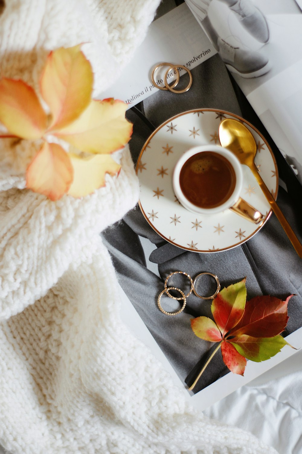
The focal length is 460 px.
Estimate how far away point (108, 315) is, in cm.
36.0
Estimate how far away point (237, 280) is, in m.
0.397
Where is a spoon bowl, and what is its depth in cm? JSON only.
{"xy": [238, 140], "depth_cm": 36.9}
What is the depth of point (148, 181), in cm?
37.5
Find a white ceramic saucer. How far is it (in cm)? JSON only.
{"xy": [165, 195], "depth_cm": 37.7}
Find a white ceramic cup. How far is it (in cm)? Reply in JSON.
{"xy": [233, 196], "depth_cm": 36.0}
